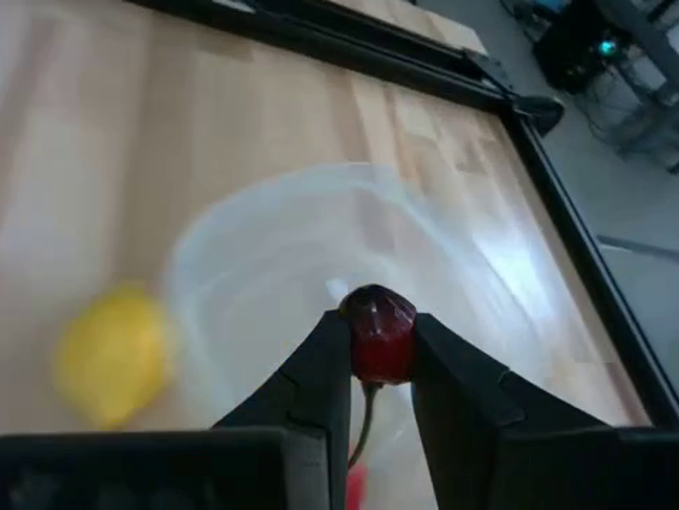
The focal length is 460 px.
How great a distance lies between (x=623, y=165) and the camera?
287.8cm

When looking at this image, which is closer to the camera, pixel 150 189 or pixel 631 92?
pixel 150 189

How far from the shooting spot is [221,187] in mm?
278

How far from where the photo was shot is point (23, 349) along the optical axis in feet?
0.61

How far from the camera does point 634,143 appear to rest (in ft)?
9.80

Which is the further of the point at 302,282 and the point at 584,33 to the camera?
the point at 584,33

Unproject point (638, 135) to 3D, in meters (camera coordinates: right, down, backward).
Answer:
(1.969, -0.787, -2.978)

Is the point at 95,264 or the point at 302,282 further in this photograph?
the point at 302,282

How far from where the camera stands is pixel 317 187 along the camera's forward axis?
251mm

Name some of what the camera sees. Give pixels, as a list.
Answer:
- clear tupperware [318, 269]

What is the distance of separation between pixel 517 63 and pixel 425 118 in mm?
3079

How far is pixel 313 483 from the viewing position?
4.9cm

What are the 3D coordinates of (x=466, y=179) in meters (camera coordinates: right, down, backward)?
(0.109, -0.065, -0.397)

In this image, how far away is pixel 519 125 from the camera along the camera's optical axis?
0.47 meters

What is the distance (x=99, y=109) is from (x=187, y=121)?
0.05 m

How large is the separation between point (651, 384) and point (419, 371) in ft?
1.06

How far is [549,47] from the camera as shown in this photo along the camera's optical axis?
319.1 cm

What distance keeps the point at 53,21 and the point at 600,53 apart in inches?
135.97
